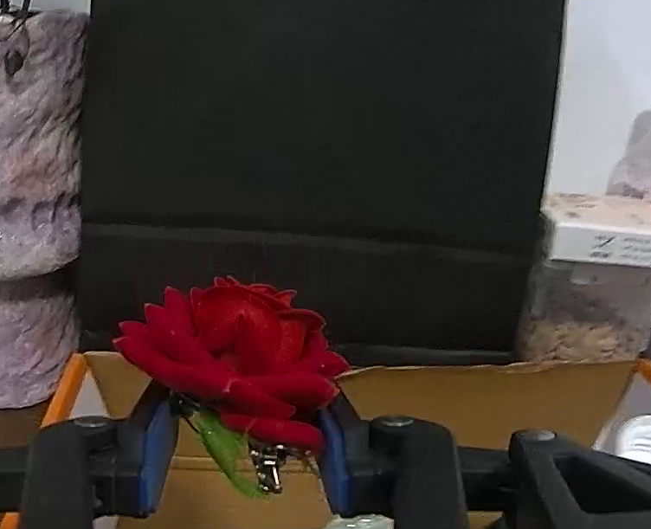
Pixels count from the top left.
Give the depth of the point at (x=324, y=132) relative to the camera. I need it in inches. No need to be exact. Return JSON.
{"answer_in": 13}
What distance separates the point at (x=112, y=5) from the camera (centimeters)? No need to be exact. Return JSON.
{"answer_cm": 30}
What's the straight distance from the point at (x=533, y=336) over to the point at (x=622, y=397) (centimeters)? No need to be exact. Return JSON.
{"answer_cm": 7}
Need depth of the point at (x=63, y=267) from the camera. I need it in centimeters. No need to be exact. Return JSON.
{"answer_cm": 37}
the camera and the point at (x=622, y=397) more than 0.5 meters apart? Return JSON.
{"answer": false}
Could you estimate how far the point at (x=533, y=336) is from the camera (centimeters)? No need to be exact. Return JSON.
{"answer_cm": 40}
